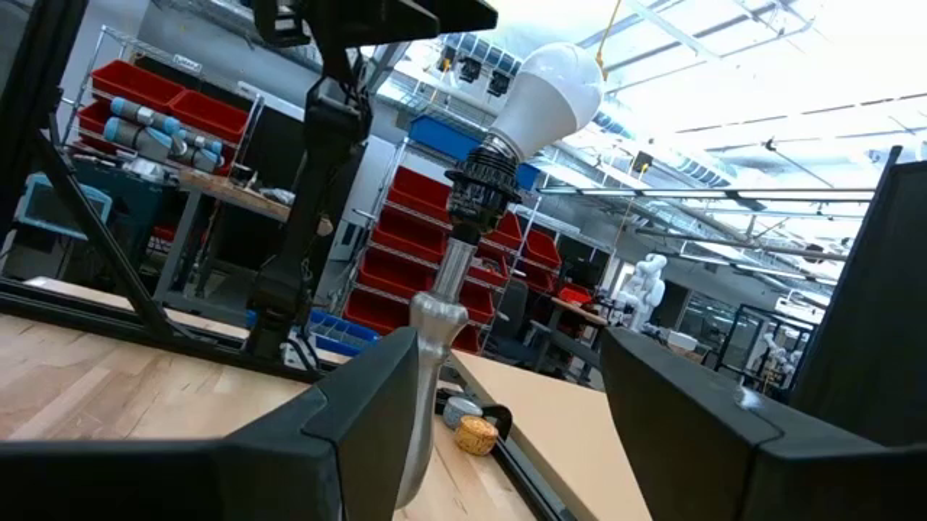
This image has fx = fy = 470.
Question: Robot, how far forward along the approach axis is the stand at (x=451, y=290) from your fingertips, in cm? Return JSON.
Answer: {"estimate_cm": 19}

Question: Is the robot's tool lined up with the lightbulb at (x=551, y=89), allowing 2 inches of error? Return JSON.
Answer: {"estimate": false}

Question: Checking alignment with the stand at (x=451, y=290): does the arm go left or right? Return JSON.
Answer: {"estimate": "left"}

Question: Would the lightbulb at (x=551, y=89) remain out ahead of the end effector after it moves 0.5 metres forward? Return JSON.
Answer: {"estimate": false}

